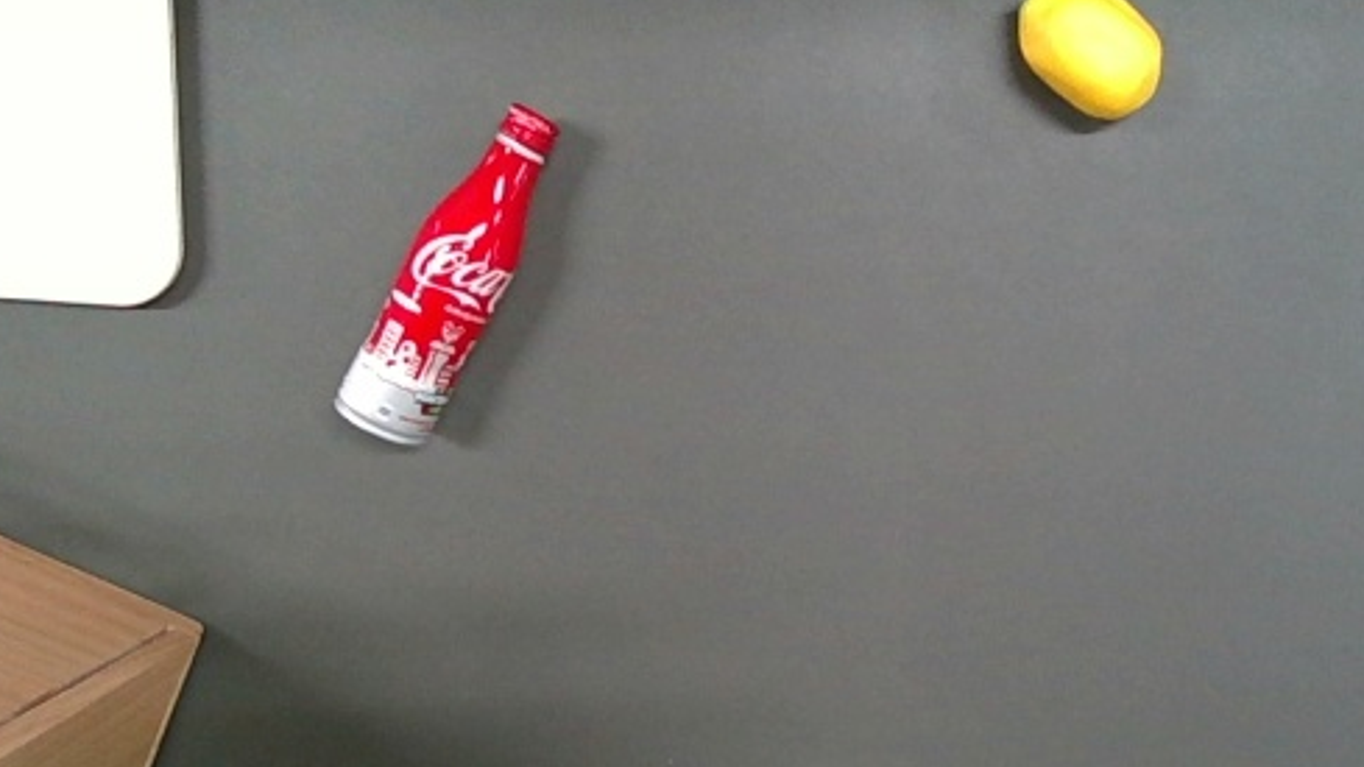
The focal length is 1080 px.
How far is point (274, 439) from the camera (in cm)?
61.1
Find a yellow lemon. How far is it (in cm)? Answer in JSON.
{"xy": [1086, 37], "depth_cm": 53.6}
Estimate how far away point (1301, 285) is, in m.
0.604
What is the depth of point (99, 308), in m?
0.595
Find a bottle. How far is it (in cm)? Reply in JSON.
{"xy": [461, 266], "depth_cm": 54.9}
